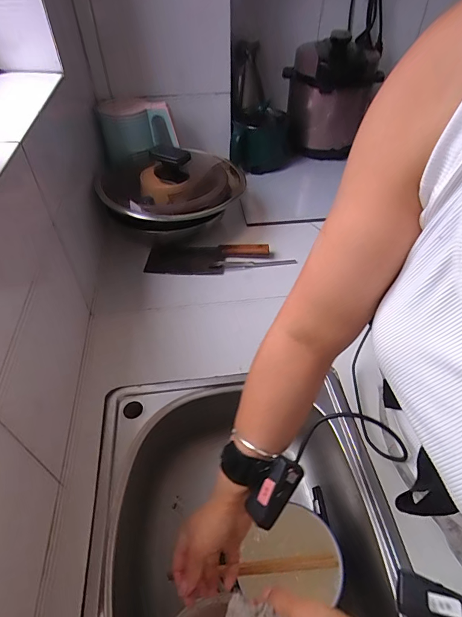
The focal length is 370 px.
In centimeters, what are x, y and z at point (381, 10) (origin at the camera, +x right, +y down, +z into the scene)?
(41.0, -81.0, 100.2)

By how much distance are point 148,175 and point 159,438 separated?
0.57m

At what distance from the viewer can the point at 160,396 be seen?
615mm

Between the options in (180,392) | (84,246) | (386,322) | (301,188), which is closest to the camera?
(386,322)

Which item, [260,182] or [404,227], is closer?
[404,227]

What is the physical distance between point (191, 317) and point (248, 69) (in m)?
0.75

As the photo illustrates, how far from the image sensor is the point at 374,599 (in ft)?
1.86

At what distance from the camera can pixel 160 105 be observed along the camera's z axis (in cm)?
90.5

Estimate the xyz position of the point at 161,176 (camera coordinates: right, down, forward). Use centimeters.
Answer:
(-16.1, -30.8, 85.9)

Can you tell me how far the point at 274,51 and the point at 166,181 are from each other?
0.56 meters

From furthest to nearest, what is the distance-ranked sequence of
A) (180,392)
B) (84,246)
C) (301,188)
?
(301,188)
(84,246)
(180,392)

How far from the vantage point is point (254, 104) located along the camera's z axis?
1121 millimetres

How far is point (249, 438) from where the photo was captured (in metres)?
0.41

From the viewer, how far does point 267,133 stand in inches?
41.51

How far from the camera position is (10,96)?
0.69m

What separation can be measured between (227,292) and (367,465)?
1.367 feet

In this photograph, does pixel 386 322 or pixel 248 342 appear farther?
pixel 248 342

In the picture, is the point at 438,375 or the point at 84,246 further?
the point at 84,246

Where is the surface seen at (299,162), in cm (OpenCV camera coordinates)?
(21.2, -45.3, 114.0)

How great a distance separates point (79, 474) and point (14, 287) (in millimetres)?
479

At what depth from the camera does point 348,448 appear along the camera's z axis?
0.55 metres

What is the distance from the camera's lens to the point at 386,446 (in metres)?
0.46

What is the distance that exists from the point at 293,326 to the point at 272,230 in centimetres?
58.1
